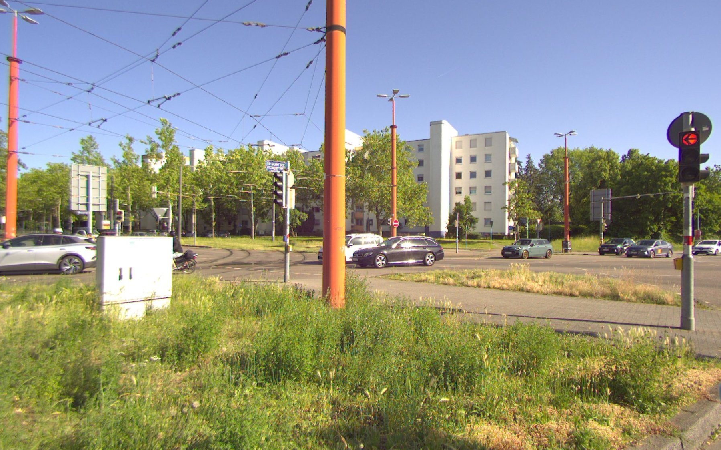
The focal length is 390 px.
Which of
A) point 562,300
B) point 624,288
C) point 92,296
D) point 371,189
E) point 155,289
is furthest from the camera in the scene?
point 371,189

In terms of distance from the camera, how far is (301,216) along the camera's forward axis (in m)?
76.1

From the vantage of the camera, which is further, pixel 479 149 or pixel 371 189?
pixel 479 149

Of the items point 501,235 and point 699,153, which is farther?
point 501,235

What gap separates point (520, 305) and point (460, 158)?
223 feet

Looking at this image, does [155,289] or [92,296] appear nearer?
[92,296]

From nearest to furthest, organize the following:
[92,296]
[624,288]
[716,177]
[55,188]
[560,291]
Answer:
[92,296]
[624,288]
[560,291]
[55,188]
[716,177]

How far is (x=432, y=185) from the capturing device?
7126 centimetres

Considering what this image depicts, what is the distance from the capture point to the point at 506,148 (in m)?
72.7

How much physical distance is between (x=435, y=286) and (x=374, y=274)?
3.50m

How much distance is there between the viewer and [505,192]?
2822 inches

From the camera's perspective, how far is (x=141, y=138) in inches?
1718

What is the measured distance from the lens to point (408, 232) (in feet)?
241

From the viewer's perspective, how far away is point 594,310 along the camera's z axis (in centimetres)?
779

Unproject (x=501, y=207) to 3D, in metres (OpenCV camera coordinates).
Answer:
(24.95, -3.02, 69.78)

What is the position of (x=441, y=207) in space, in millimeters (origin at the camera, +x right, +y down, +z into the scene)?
(14570, -3037, 70786)

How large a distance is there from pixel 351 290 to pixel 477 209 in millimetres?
68337

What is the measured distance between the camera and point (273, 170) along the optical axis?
1273 cm

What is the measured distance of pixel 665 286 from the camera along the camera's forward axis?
11342 millimetres

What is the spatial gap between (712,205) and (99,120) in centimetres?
7887

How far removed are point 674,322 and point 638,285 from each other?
3.59 metres

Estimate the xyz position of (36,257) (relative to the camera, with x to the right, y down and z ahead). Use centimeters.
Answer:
(-1261, 124, 1520)

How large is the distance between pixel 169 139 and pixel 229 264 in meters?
33.4
